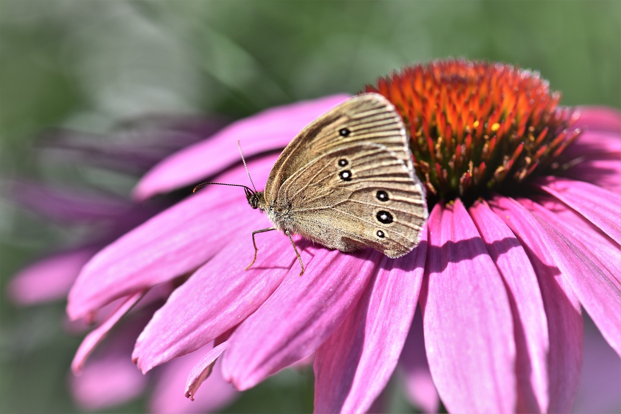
**How far is the butterfly at (x=348, y=183) from where the picture was taken? Measure in millimeters. Number only.**
126

**Let me know the depth of the pink petal at (x=226, y=148). Measure in millimeters. Number only.**
154

